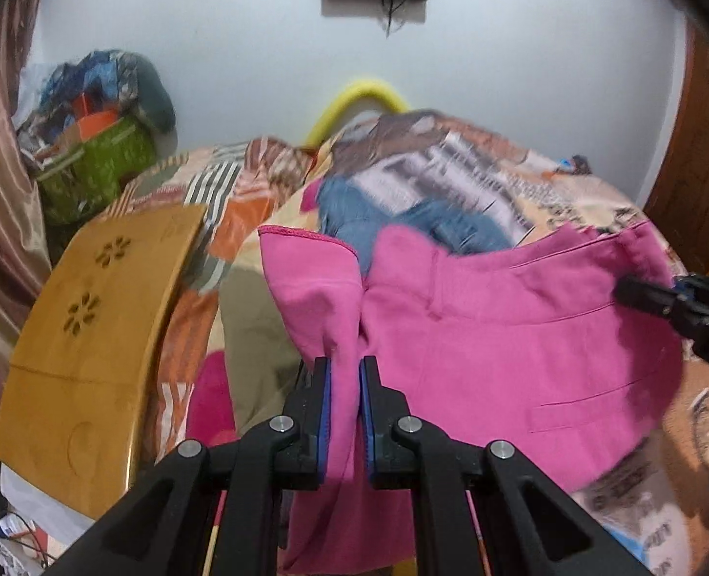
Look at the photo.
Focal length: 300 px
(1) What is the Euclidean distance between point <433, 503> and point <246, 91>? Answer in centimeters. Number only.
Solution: 136.8
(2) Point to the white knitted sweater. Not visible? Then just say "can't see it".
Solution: can't see it
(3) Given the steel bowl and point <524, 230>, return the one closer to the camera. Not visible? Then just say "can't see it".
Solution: can't see it
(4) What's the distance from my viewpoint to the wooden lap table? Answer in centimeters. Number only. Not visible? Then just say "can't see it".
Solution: 26.4
